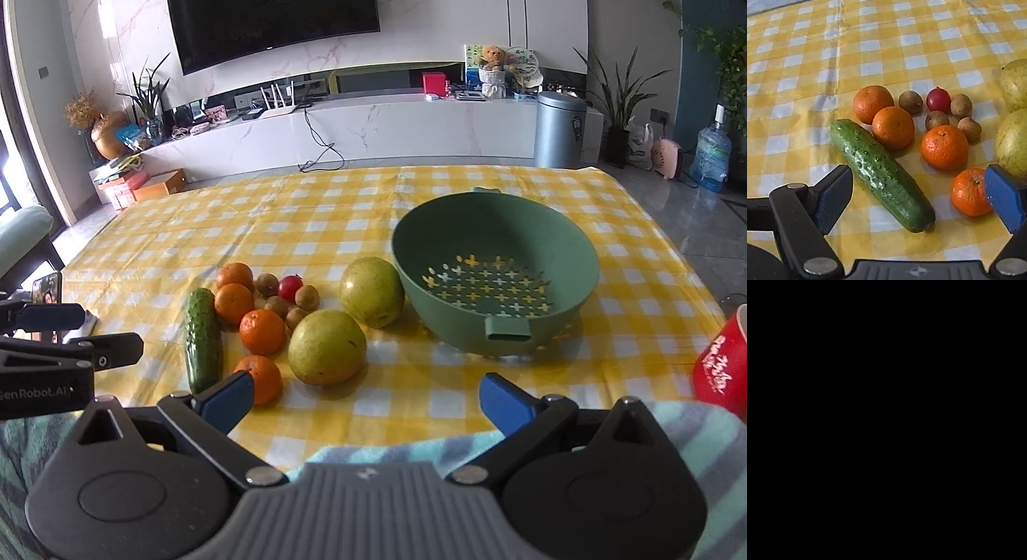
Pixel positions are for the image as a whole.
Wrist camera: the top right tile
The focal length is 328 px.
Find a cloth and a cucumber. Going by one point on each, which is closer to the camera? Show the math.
Cloth: pixel (775, 73), depth ~ 46.7 cm
Cucumber: pixel (881, 169), depth ~ 28.6 cm
Comparison: 28.6 < 46.7
Closer: cucumber
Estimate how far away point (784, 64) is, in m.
0.480
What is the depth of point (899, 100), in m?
0.375
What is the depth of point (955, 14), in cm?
53.9
